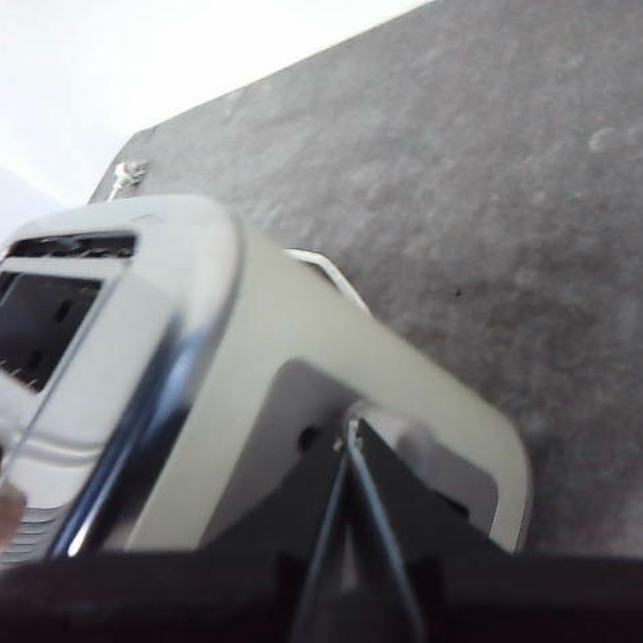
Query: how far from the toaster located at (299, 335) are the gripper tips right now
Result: 4.6 cm in a straight line.
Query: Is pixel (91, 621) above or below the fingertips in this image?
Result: Pixel (91, 621) appears below the fingertips in the image.
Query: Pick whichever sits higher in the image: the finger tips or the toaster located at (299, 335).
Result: In the image, the toaster located at (299, 335) appears higher than the finger tips.
